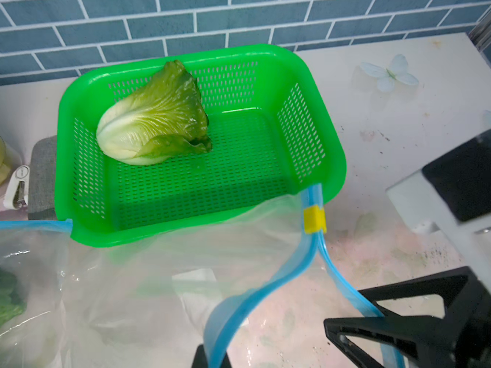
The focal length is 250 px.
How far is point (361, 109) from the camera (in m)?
0.48
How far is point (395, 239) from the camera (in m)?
0.39
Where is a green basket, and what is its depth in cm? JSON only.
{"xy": [278, 152], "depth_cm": 42.7}
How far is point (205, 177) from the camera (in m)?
0.42
